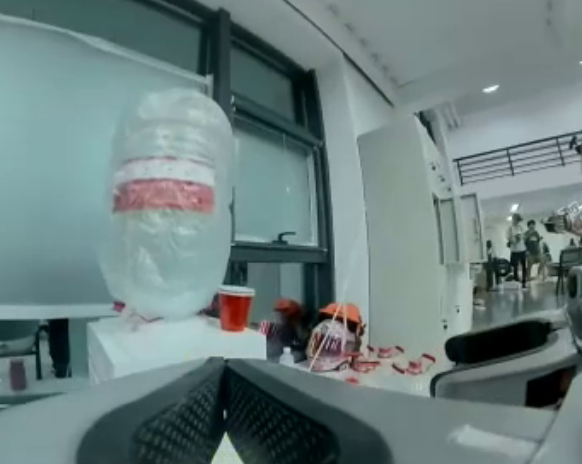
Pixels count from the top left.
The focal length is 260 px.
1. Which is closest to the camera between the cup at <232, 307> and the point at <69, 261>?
Going with the cup at <232, 307>.
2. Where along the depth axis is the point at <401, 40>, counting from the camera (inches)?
It's about 81.9 in away.
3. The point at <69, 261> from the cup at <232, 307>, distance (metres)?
roughly 0.740 m
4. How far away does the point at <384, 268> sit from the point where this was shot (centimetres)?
Depth: 161.4 cm.
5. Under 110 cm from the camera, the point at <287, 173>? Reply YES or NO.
NO.
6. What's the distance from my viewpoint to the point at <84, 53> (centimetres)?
76.4 cm or so.
